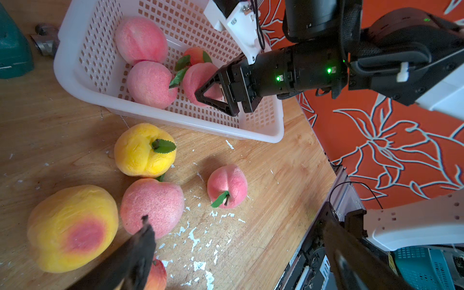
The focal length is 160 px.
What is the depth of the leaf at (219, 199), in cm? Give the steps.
Actual size ≈ 3.5 cm
Edge pixels: (213, 207), (228, 191)
Apparent size = √((228 - 213)² + (207 - 191)²) = 22 px
Distance from the camera = focal length × actual size / apparent size = 160 × 3.5 / 22 = 25.5 cm
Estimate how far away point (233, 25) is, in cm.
20.4
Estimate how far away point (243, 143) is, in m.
0.41
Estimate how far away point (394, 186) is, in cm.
57.3
